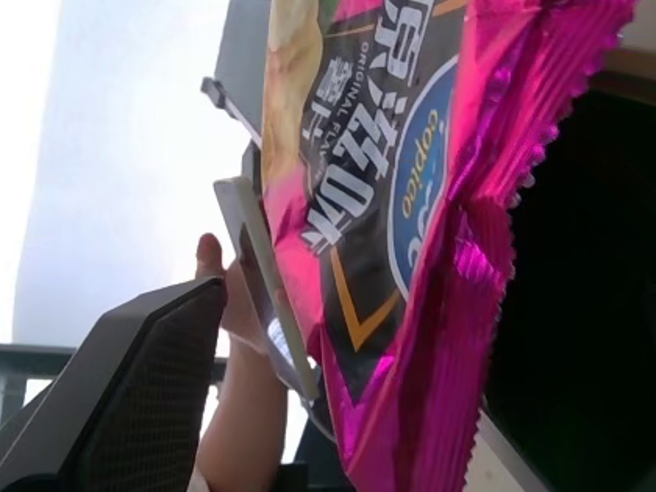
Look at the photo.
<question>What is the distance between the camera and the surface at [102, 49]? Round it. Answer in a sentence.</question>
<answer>Along the camera's viewing axis, the surface at [102, 49] is 0.85 metres out.</answer>
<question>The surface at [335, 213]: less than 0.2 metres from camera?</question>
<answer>Yes.</answer>
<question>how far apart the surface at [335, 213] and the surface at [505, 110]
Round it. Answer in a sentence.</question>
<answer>The distance of the surface at [335, 213] from the surface at [505, 110] is about 0.08 metres.</answer>
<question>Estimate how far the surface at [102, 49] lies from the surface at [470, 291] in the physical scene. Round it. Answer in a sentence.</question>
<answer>Between the surface at [470, 291] and the surface at [102, 49], the distance is 0.89 metres.</answer>
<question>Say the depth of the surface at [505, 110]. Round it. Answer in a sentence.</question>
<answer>The camera sees the surface at [505, 110] at a depth of 0.07 metres.</answer>
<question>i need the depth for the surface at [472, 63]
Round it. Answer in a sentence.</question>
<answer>In camera coordinates, the surface at [472, 63] has a depth of 0.07 metres.</answer>
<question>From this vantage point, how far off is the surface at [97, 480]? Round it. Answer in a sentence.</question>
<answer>In this image, the depth of the surface at [97, 480] is roughly 0.06 metres.</answer>
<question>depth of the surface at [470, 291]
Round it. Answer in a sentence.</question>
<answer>As far as I can tell, the surface at [470, 291] is 0.07 metres from the camera.</answer>
